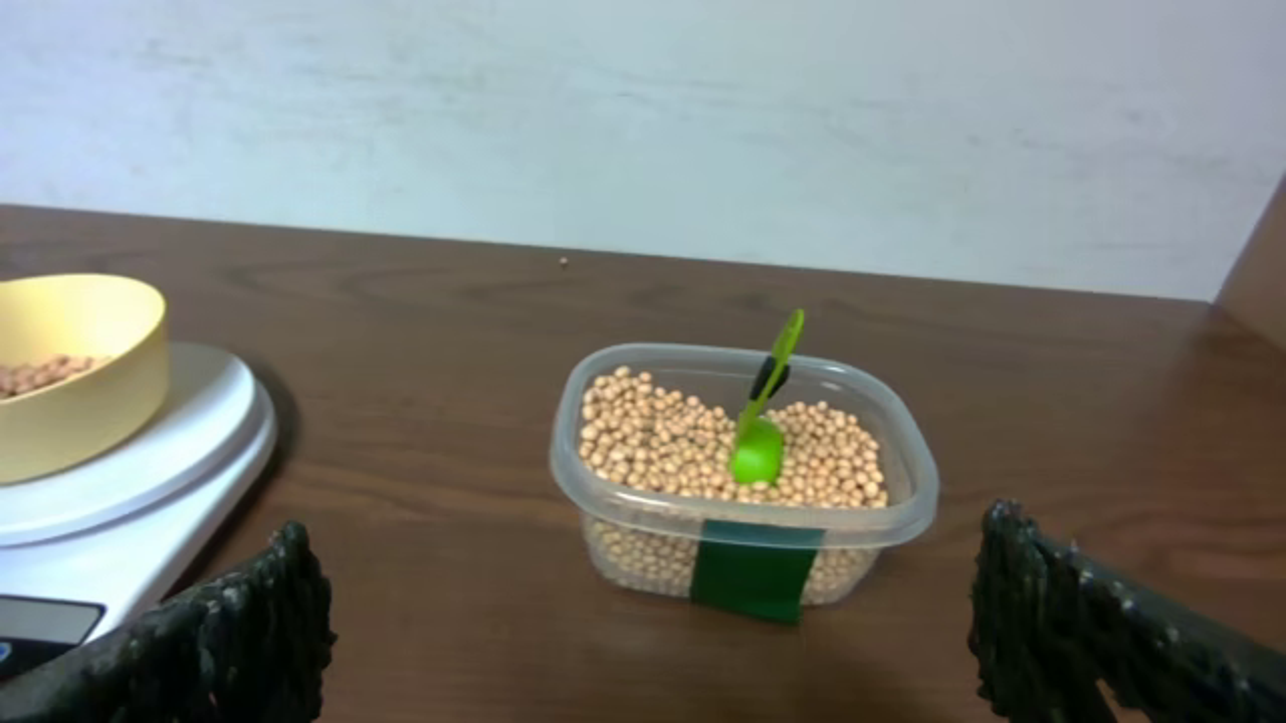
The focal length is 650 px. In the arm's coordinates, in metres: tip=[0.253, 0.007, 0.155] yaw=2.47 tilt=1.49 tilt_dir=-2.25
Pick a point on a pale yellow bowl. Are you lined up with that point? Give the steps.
Pale yellow bowl: pixel (83, 314)
Going straight down, the gripper lands: below the picture
Offset right in the picture ≈ -0.278 m
Offset up in the picture ≈ 0.230 m
Picture right, in the arm's axes = (cos(yaw), sin(yaw)) = (cos(2.47), sin(2.47)) = (-0.783, 0.622)
Picture up, in the arm's axes = (-sin(yaw), cos(yaw)) = (-0.622, -0.783)
Move = offset right × picture right + offset up × picture up = -0.278 × (-0.783, 0.622) + 0.230 × (-0.622, -0.783) = (0.075, -0.353) m
New position = tip + move = (0.253, 0.007) + (0.075, -0.353) = (0.328, -0.346) m
Distance to move = √(0.075² + (-0.353)²) = 0.361 m
Lined up (within 0.02 m)? 0.361 ≥ 0.02, so no
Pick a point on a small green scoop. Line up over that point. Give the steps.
Small green scoop: pixel (760, 442)
Going straight down, the gripper lands: below the picture
Offset right in the picture ≈ 0.062 m
Offset up in the picture ≈ 0.174 m
Picture right, in the arm's axes = (cos(yaw), sin(yaw)) = (cos(2.47), sin(2.47)) = (-0.783, 0.622)
Picture up, in the arm's axes = (-sin(yaw), cos(yaw)) = (-0.622, -0.783)
Move = offset right × picture right + offset up × picture up = 0.062 × (-0.783, 0.622) + 0.174 × (-0.622, -0.783) = (-0.157, -0.098) m
New position = tip + move = (0.253, 0.007) + (-0.157, -0.098) = (0.096, -0.091) m
Distance to move = √((-0.157)² + (-0.098)²) = 0.185 m
Already lined up (within 0.02 m)? 0.185 ≥ 0.02, so no
